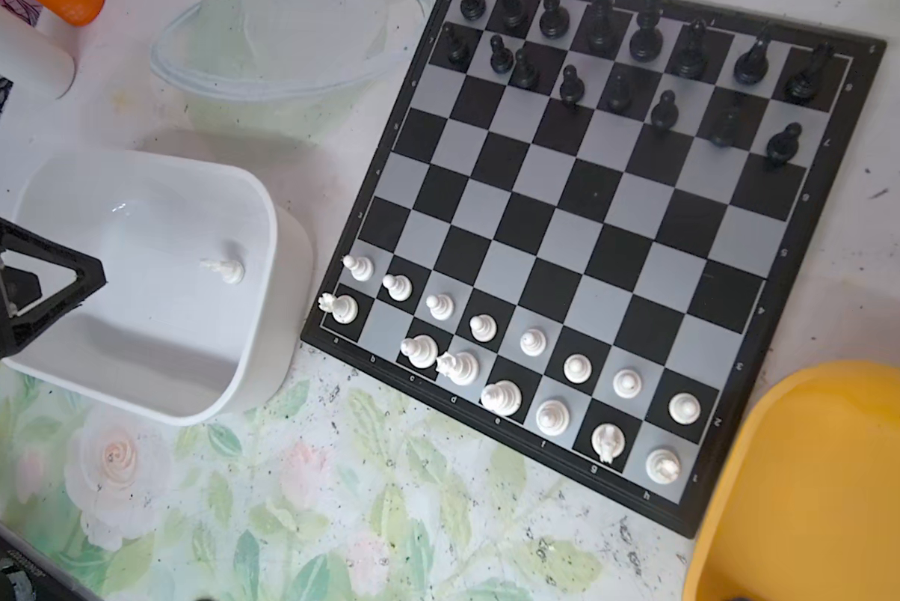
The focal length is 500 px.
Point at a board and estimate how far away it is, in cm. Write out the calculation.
Position in the image: (585, 224)
Opposite edges: (383, 130), (788, 289)
Size in the image = √((788 − 383)² + (289 − 130)²) = 435 px
True size ≈ 28.2 cm
Depth = focal length × true size / size in the image = 500 × 28.2 / 435 = 32.4 cm
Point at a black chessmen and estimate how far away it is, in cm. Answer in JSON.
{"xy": [645, 43], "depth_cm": 31.4}
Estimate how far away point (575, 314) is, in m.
0.312
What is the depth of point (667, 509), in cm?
28.5
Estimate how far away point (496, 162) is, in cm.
34.0
